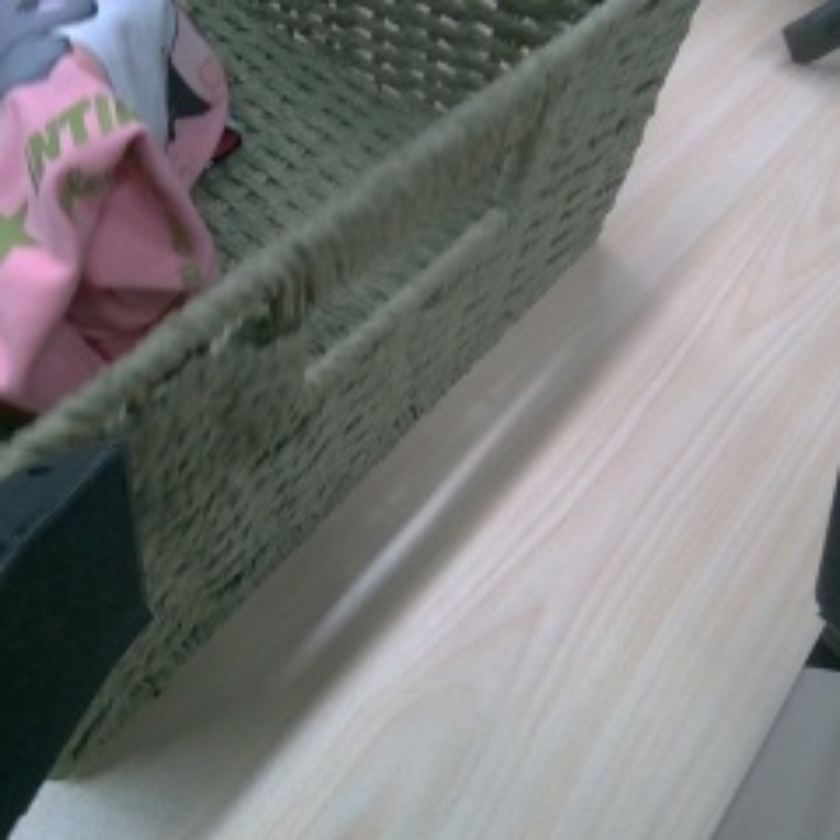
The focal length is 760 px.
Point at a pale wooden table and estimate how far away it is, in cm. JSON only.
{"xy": [642, 456], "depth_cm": 25.5}
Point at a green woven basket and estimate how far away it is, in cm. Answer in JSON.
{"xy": [400, 299], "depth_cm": 18.3}
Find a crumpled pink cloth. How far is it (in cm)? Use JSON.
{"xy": [40, 211], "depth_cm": 17.0}
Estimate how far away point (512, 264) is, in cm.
23.3
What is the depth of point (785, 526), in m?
0.247
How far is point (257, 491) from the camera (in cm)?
17.7
